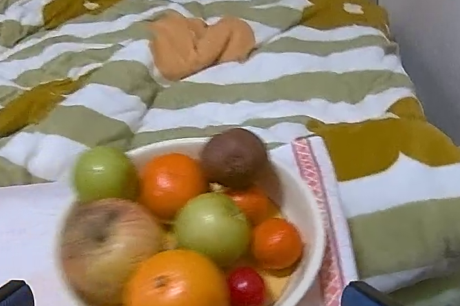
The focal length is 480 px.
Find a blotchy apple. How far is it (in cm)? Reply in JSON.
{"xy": [109, 248], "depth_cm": 30.3}
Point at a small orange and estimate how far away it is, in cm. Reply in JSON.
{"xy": [277, 242], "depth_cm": 33.0}
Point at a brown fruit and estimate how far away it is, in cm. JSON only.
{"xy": [234, 158], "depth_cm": 34.9}
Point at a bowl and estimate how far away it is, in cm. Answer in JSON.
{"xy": [313, 219], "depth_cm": 34.3}
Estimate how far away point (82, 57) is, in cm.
97.5
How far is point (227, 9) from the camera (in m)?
1.100
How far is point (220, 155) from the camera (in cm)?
35.3
